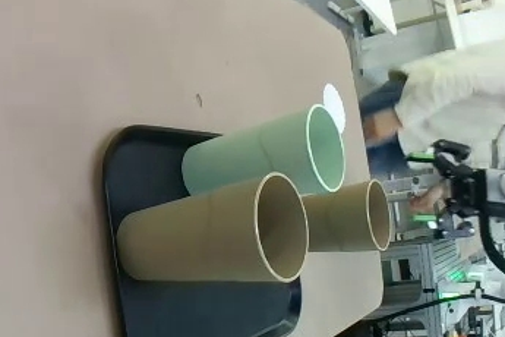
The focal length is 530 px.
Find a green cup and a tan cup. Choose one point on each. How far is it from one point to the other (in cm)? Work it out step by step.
Green cup: at (299, 145), depth: about 47.7 cm
Tan cup: at (240, 230), depth: about 38.7 cm
Gap across the image: about 9.6 cm
Depth gap = 47.7 - 38.7 = 9.0 cm
Distance = sqrt(gap across the image^2 + depth gap^2) = sqrt(9.6^2 + 9.0^2) = 13.2 cm
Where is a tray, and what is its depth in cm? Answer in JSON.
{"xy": [185, 331], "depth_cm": 54.9}
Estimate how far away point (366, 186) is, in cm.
59.0
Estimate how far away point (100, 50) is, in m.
0.478
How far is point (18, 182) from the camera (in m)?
0.395
